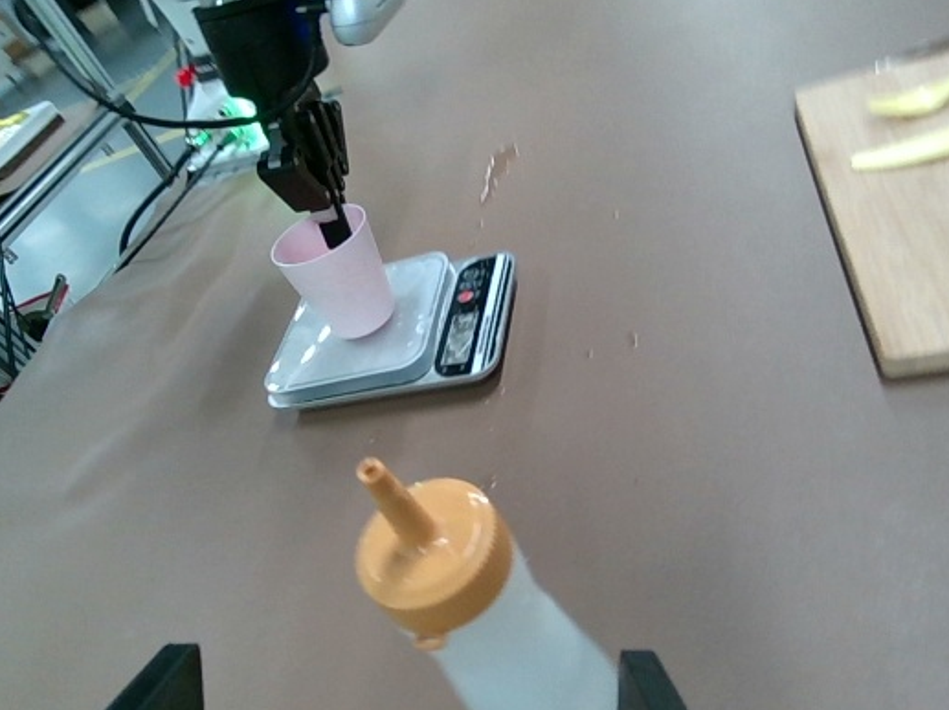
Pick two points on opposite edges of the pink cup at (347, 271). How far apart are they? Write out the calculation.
Physical size ~ 6.6 cm
Endpoints: (297, 290), (380, 260)
Size in the image = sqrt((380 - 297)**2 + (290 - 260)**2) = 88 px
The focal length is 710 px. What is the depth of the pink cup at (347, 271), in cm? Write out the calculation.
Distance = focal length * physical size / size in the image = 710 * 6.6 / 88 = 53.2 cm
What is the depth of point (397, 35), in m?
1.224
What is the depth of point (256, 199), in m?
0.955
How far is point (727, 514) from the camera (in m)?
0.387
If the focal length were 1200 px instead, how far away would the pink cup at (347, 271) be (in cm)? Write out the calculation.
Distance = focal length * physical size / size in the image = 1200 * 6.6 / 88 = 90.0 cm
